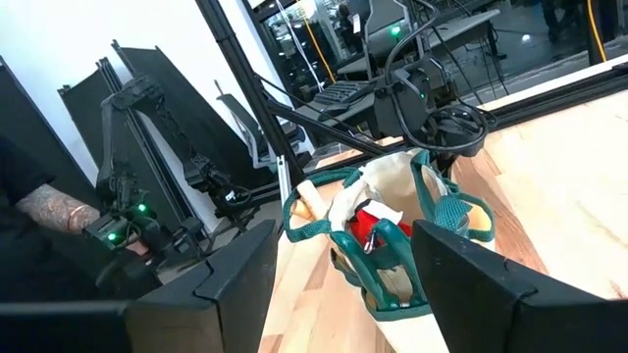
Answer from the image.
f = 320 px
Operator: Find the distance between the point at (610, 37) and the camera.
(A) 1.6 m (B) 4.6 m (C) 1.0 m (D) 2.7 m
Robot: (D)
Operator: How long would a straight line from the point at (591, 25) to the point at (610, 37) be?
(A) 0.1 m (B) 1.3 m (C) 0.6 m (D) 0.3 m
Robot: (B)
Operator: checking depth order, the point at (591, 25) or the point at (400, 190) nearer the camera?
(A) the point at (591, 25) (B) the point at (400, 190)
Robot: (B)
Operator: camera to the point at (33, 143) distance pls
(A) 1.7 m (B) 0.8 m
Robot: (A)
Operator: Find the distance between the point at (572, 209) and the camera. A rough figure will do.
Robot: 0.4 m.
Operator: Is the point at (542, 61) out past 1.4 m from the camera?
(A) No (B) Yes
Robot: (B)
